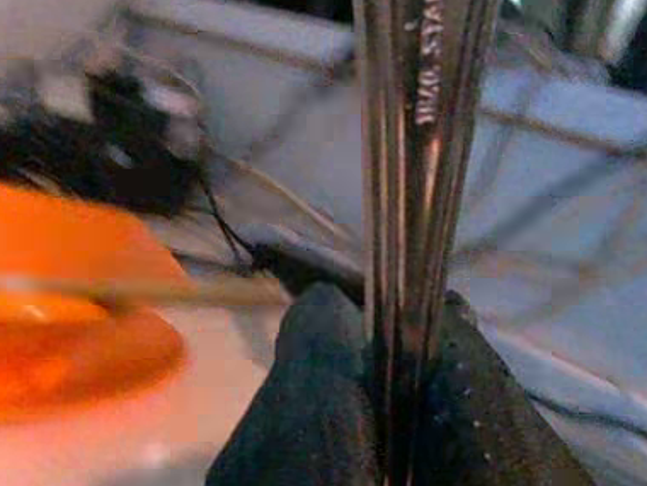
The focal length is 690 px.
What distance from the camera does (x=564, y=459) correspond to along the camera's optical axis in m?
0.064

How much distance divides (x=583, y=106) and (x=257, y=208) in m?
0.326

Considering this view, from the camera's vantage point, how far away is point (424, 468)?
0.222 feet

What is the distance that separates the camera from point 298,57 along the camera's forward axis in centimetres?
67.4

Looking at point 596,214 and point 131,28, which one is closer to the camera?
point 596,214

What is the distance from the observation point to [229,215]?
27.72 inches

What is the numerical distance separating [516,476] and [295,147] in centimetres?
62.1

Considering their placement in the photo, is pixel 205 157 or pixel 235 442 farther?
pixel 205 157

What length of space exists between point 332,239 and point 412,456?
1.821 feet

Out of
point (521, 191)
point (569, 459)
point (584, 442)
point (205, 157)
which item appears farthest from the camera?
point (205, 157)

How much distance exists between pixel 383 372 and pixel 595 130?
46.2 cm

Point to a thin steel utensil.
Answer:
(428, 75)

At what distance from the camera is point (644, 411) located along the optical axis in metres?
0.464

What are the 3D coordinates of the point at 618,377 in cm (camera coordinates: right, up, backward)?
(21.2, -9.6, -48.3)

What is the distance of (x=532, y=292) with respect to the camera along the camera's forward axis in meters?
0.516

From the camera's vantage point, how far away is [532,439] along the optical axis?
6.5 cm

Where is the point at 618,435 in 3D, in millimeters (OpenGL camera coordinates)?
(207, -134, -468)

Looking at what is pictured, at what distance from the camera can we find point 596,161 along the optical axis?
0.485m
